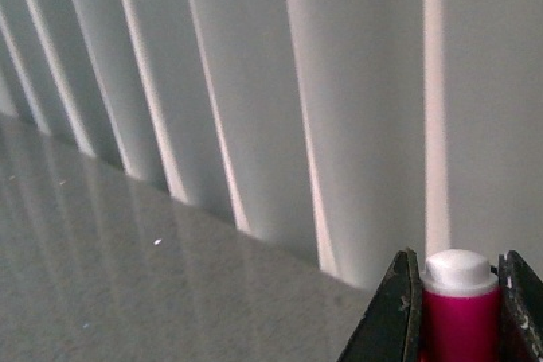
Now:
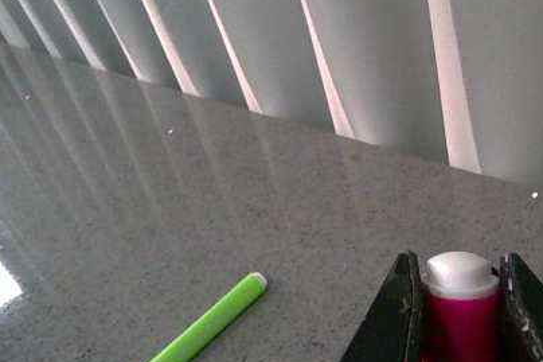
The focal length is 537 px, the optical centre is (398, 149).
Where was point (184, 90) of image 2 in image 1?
[174, 195]
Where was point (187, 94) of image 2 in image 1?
[176, 200]
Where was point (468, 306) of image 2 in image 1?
moved
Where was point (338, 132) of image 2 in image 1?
[322, 267]
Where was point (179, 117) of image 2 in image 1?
[166, 227]
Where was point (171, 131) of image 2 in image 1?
[157, 241]
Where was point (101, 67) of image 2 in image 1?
[90, 153]
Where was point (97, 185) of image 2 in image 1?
[78, 295]
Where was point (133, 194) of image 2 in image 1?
[115, 311]
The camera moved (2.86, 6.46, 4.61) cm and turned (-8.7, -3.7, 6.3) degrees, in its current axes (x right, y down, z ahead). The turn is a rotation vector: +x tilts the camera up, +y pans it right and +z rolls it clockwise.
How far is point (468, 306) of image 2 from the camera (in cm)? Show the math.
Same point in image 1: it moved, so can't triangulate
Depth ~ 8.7 cm
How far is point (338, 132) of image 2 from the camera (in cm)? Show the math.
Same point in image 1: (322, 267)
Lens distortion: small
Without the rotation = (322, 267) rotated by (8.7, 3.7, -6.3) degrees = (367, 189)
Shift in y = 189 - 132 = 57 px
Pixels from centre = 189 - 149 = 40 px
Depth = (focal length * move down - pixels from centre * move ahead) / shift = (537 * 6.46 - 40 * 4.61) / 57 = (3469.02 - 184.4) / 57 = 3284.62 / 57 = 57.6 cm
